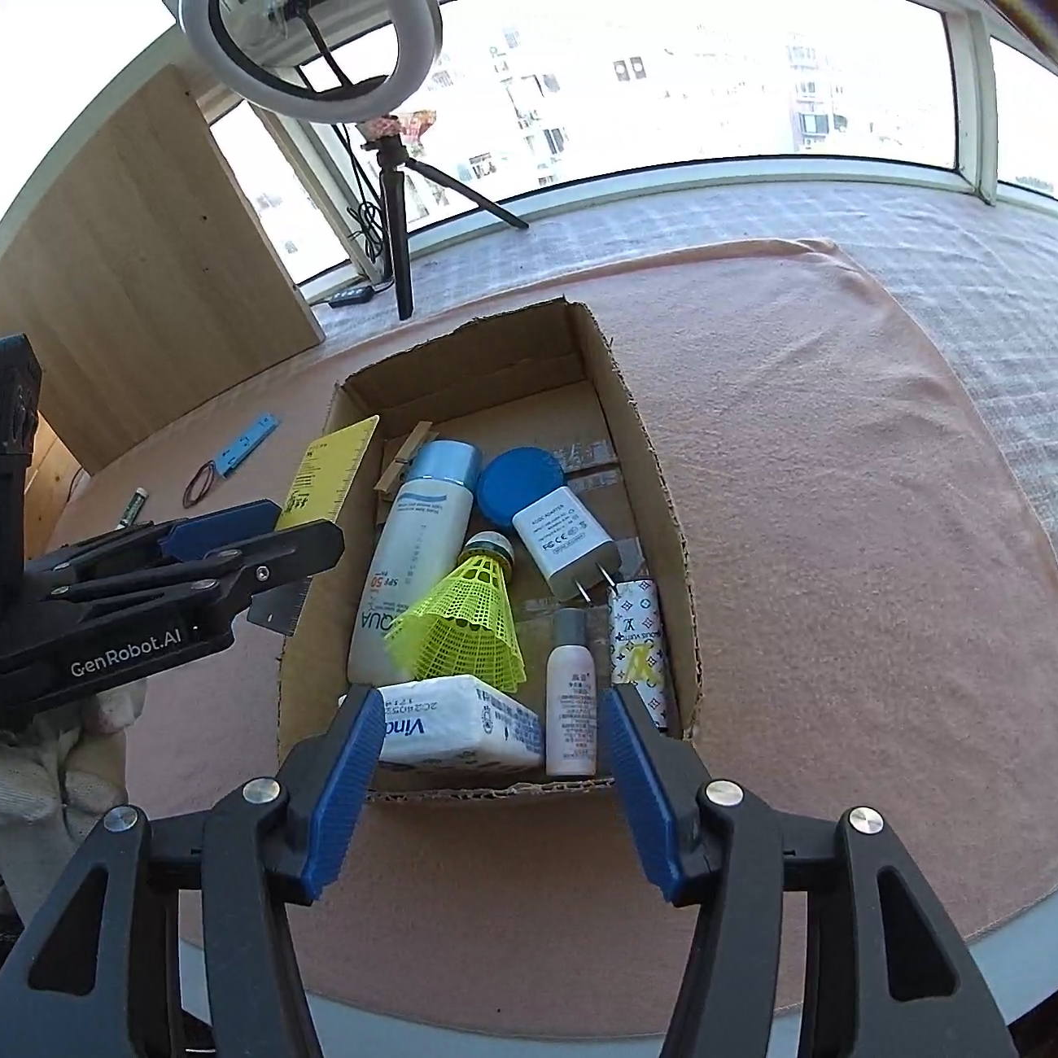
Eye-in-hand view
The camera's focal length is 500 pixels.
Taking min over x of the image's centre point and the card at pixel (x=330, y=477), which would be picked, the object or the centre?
The object
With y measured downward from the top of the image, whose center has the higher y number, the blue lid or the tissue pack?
The tissue pack
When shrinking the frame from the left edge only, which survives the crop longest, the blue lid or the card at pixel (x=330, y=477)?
The blue lid
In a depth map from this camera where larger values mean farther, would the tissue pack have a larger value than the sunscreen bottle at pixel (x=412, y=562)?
No
